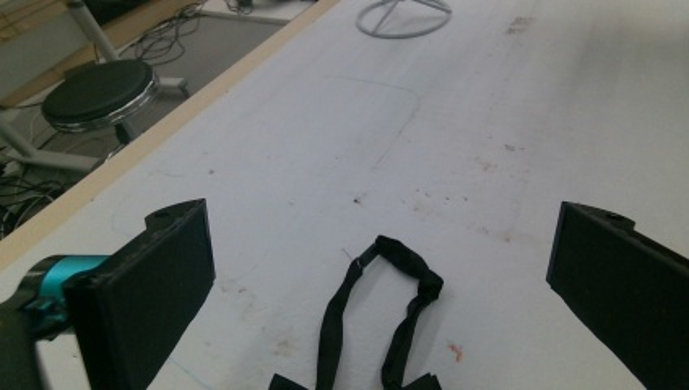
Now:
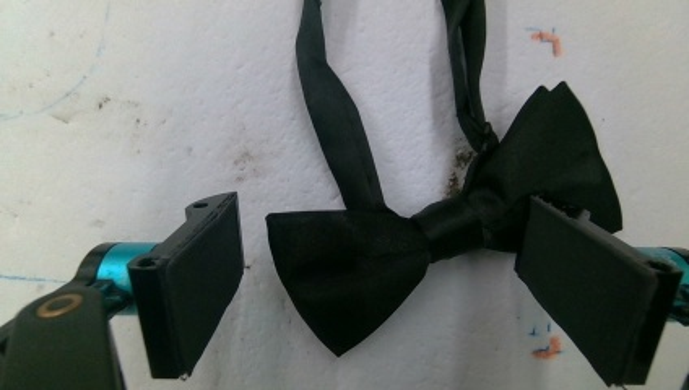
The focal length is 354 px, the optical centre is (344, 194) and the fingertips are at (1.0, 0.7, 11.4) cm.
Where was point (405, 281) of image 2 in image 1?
out of view
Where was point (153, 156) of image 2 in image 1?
[247, 324]
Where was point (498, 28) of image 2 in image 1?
[430, 333]
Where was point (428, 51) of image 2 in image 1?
[391, 330]
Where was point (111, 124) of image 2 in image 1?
[239, 301]
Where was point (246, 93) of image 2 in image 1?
[301, 313]
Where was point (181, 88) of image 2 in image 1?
[276, 298]
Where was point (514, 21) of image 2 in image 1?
[441, 333]
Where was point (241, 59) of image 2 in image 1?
[307, 296]
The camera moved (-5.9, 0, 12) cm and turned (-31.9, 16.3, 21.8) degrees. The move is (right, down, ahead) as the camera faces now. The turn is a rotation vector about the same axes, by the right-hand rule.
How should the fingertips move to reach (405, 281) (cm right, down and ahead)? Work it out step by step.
Match in image 1: out of view, so can't triangulate
Depth by eye ~ 9.9 cm
Right of the camera = (x - centre x) * depth / focal length = (405 - 344) * 9.9 / 354 = 1.7 cm
Down from the camera = (y - centre y) * depth / focal length = (281 - 194) * 9.9 / 354 = 2.4 cm
From the fingertips = (right, down, depth) - fingertips = (1.7, 2.4, 9.9) - (1.0, 0.7, 11.4) = (0.7, 1.7, -1.5) cm
Between the fingers? maybe
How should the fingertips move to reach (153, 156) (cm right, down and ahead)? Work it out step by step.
Match in image 1: (247, 324)
Lens distortion: small
Without the rotation = (247, 324) rotated by (31.9, -16.3, -21.8) degrees = (160, 175)
Disparity in y = 175 - 156 = 19 px
Pixels from centre = 175 - 194 = -19 px
Depth = (focal length * move down - pixels from centre * move ahead) / disparity = (354 * 0 - (-19) * 12) / 19 = (0 - (-228)) / 19 = 228 / 19 = 12.0 cm
Right of the camera = (x - centre x) * depth / focal length = (153 - 344) * 12.0 / 354 = -6.5 cm
Down from the camera = (y - centre y) * depth / focal length = (156 - 194) * 12.0 / 354 = -1.3 cm
From the fingertips = (right, down, depth) - fingertips = (-6.5, -1.3, 12.0) - (1.0, 0.7, 11.4) = (-7.5, -2.0, 0.6) cm
Between the fingers? no
